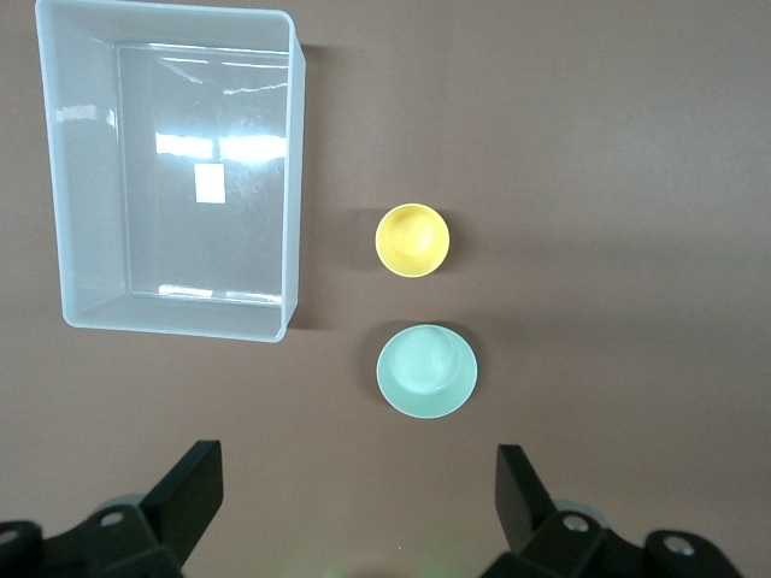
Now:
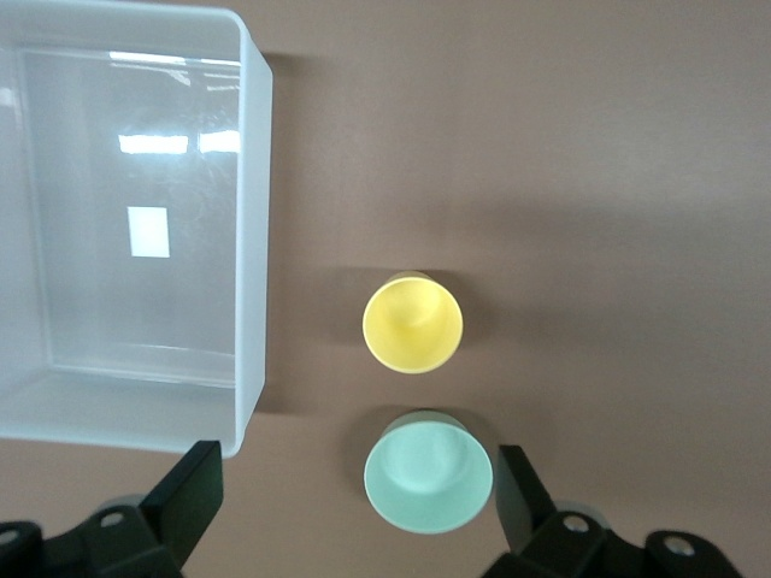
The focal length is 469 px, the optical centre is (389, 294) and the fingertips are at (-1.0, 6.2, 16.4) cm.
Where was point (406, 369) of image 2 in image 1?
[408, 283]
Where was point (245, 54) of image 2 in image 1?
[292, 45]
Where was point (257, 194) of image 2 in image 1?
[296, 148]
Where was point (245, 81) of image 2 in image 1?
[291, 66]
